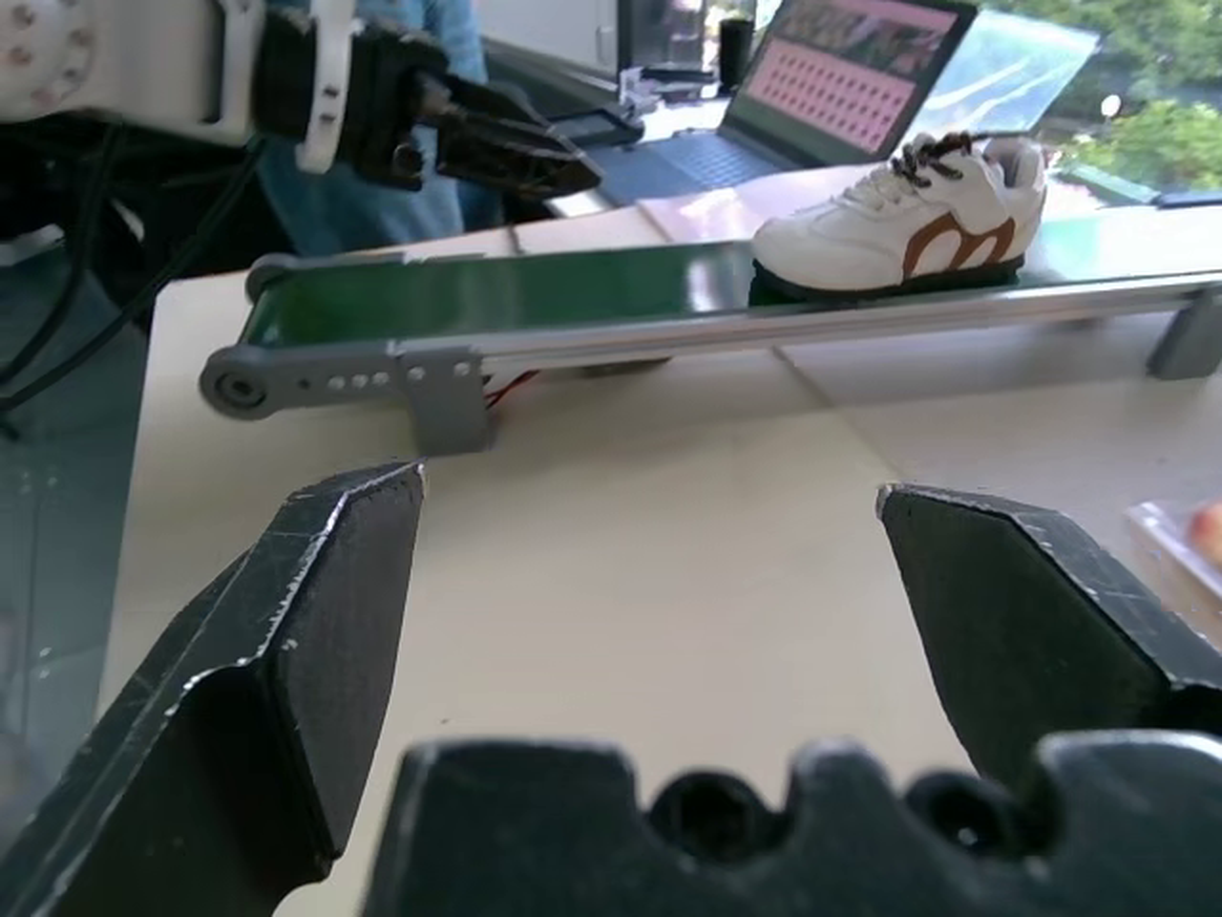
depth at the shoe near (x=944, y=218) (mm) ... 358
object width the shoe near (x=944, y=218) (mm) ... 63
est. length of the shoe near (x=944, y=218) (mm) ... 140
